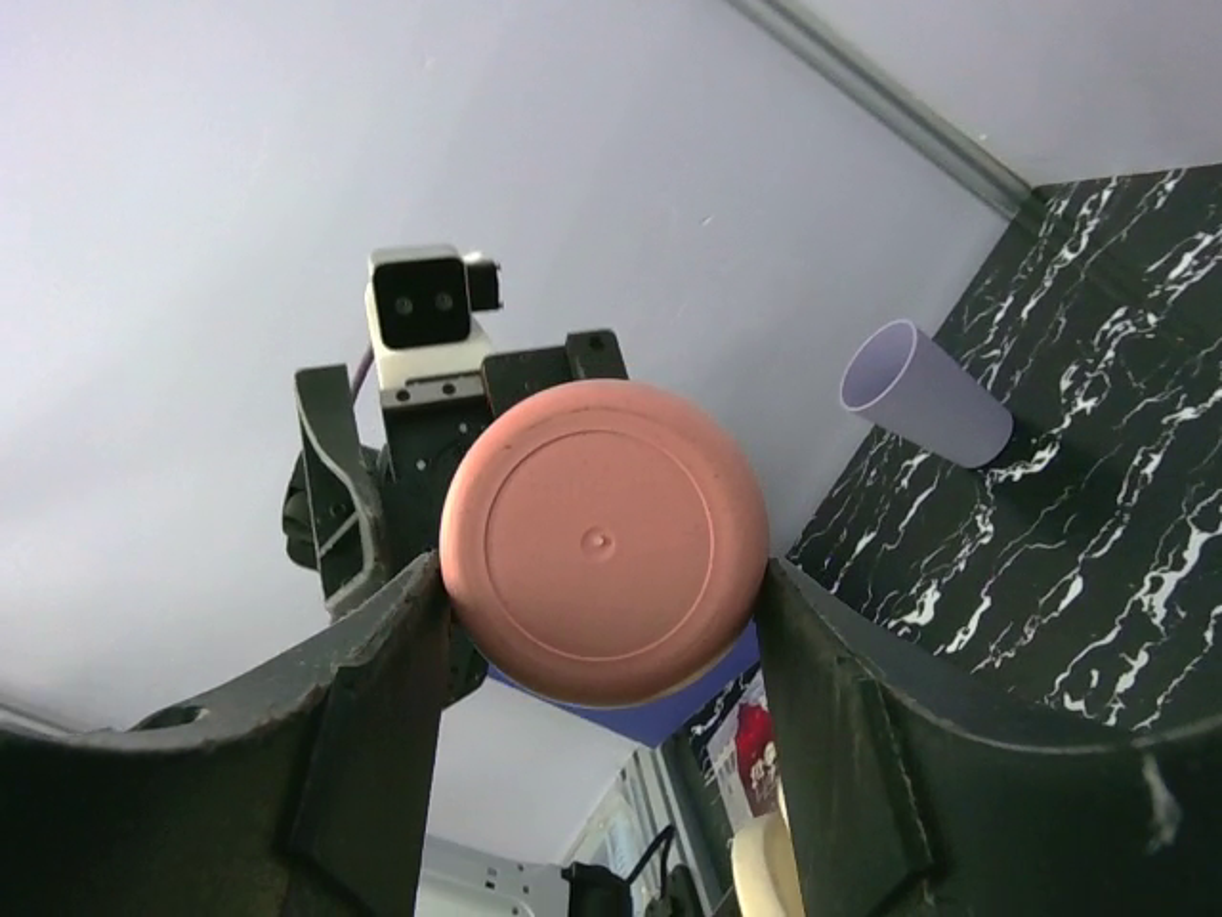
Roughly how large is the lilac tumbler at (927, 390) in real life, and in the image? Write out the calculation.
Real size ≈ 14.3 cm
Endpoints: (856, 354), (1011, 432)
Size in the image = √((1011 − 856)² + (432 − 354)²) = 174 px
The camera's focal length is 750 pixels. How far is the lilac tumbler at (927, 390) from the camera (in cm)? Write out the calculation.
Distance from the camera = focal length × real size / size in the image = 750 × 14.3 / 174 = 61.6 cm
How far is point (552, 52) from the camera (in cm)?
69.7
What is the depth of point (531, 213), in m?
0.738
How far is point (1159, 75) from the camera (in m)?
0.520
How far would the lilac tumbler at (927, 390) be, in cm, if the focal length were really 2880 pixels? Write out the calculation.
Distance from the camera = focal length × real size / size in the image = 2880 × 14.3 / 174 = 236.7 cm
